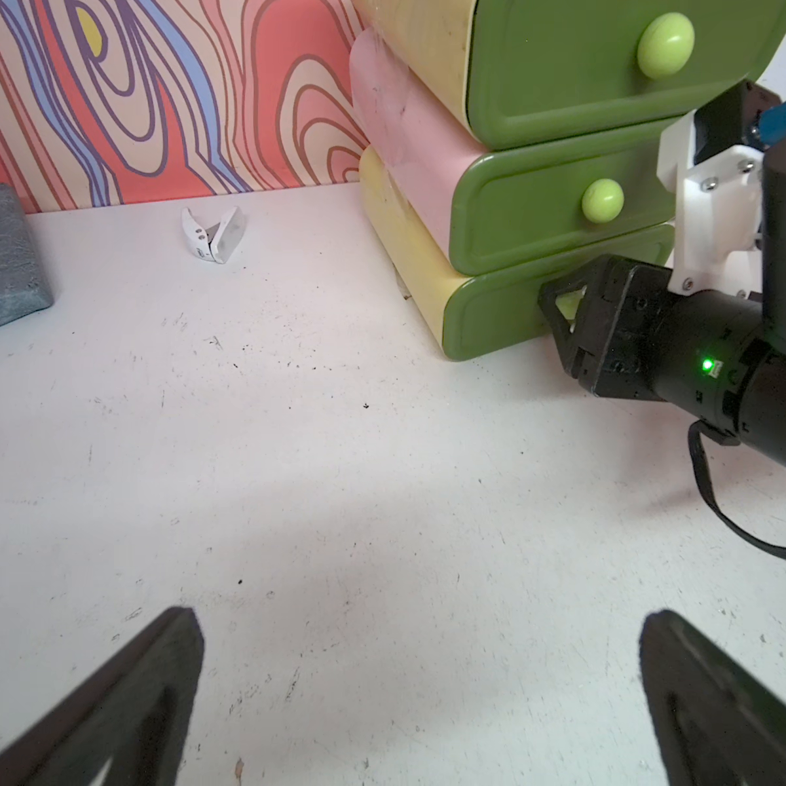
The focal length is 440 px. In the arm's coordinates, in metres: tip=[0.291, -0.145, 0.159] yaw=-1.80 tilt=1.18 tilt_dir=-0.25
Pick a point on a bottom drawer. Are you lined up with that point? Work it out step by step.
Bottom drawer: pixel (483, 315)
Where the gripper would land if lowered straight down: (417, 720)
Error right in the image ≈ 0.042 m
Error up in the image ≈ 0.211 m
Image right, in the arm's axes = (cos(yaw), sin(yaw)) = (cos(-1.80), sin(-1.80)) = (-0.227, -0.974)
Image up, in the arm's axes = (-sin(yaw), cos(yaw)) = (0.974, -0.227)
Move = error right * image right + error up * image up = 0.042 * (-0.227, -0.974) + 0.211 * (0.974, -0.227) = (0.196, -0.089) m
Goal = tip + move = (0.291, -0.145) + (0.196, -0.089) = (0.487, -0.234) m
Length of the move = sqrt(0.196^2 + (-0.089)^2) = 0.215 m
Lined up (within 0.02 m)? 0.215 >= 0.02, so no
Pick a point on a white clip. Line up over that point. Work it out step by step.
White clip: pixel (212, 243)
Where the gripper would land if lowered straight down: (417, 720)
Error right in the image ≈ -0.185 m
Error up in the image ≈ 0.318 m
Image right, in the arm's axes = (cos(yaw), sin(yaw)) = (cos(-1.80), sin(-1.80)) = (-0.227, -0.974)
Image up, in the arm's axes = (-sin(yaw), cos(yaw)) = (0.974, -0.227)
Move = error right * image right + error up * image up = -0.185 * (-0.227, -0.974) + 0.318 * (0.974, -0.227) = (0.352, 0.108) m
Goal = tip + move = (0.291, -0.145) + (0.352, 0.108) = (0.643, -0.037) m
Length of the move = sqrt(0.352^2 + 0.108^2) = 0.368 m
Lined up already (within 0.02 m)? 0.368 >= 0.02, so no
